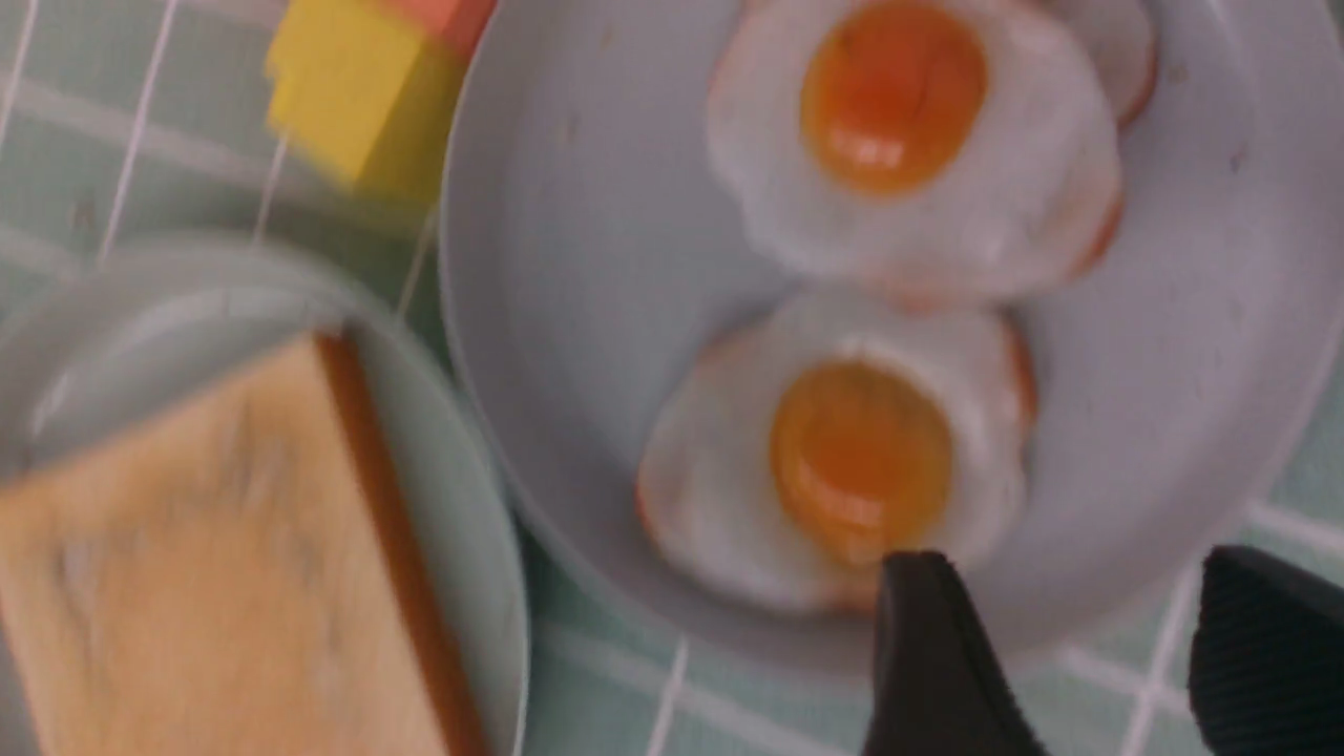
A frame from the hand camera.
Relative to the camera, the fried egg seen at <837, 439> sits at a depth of 21.3 cm.
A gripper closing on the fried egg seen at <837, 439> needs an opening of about 8.4 cm.
